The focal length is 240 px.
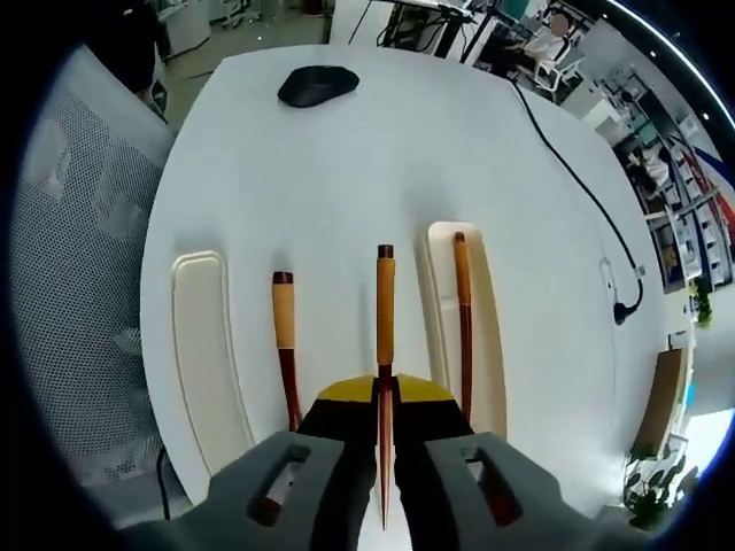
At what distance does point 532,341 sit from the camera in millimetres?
202

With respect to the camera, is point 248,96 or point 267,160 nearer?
point 267,160

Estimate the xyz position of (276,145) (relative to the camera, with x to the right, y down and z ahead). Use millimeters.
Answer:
(-103, -125, 206)

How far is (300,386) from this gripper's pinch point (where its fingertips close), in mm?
79

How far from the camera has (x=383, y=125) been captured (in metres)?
0.240

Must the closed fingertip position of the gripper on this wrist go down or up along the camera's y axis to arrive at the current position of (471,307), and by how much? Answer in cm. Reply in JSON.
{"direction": "up", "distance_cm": 2.3}

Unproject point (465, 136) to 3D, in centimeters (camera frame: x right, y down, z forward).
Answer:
(11.2, -17.1, 26.4)

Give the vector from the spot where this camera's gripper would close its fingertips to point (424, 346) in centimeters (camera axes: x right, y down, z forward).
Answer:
(2.5, 0.5, 5.3)

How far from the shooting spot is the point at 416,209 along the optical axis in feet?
0.703

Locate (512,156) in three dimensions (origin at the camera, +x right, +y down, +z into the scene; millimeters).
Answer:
(188, -157, 276)

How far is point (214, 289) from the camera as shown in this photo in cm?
15.8

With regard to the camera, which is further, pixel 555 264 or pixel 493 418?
pixel 555 264

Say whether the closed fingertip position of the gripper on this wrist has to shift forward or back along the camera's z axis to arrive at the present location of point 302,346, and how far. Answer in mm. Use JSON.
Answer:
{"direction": "forward", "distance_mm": 36}

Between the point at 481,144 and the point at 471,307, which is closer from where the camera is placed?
the point at 471,307

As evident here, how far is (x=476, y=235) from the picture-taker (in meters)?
0.192

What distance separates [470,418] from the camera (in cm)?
16.4

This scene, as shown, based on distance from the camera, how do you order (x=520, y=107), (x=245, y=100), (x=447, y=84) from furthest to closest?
(x=520, y=107)
(x=447, y=84)
(x=245, y=100)

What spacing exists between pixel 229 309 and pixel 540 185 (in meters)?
0.390

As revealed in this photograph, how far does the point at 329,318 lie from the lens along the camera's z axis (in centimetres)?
17.3

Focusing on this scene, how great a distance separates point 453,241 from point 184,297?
23.4 cm

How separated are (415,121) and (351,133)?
3.34 inches

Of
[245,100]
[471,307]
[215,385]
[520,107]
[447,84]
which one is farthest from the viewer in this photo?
[520,107]

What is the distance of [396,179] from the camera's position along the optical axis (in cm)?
22.0

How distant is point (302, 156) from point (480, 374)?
25.4cm

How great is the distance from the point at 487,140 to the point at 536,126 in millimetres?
187

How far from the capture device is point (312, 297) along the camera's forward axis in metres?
0.175

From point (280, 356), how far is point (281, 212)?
0.115 m
